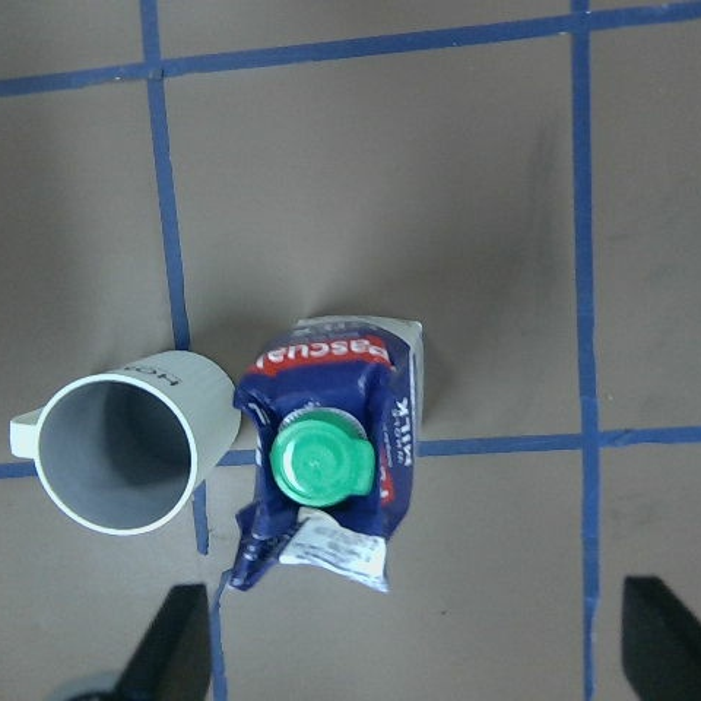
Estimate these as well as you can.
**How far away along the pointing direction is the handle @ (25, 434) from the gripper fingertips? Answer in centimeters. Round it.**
19 cm

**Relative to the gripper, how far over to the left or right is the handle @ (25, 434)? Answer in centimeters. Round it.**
left 18 cm

